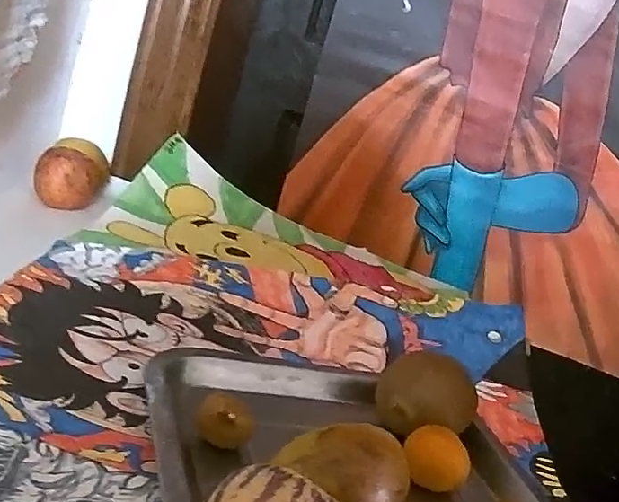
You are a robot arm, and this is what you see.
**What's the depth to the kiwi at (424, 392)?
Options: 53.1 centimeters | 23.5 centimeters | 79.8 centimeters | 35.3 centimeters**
35.3 centimeters

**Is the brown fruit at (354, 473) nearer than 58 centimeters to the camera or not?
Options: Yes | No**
Yes

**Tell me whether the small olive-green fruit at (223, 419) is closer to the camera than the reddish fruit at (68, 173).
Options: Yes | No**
Yes

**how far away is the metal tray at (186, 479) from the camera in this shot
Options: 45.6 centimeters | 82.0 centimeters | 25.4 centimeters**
25.4 centimeters

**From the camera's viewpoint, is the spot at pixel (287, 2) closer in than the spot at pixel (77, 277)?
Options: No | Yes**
No

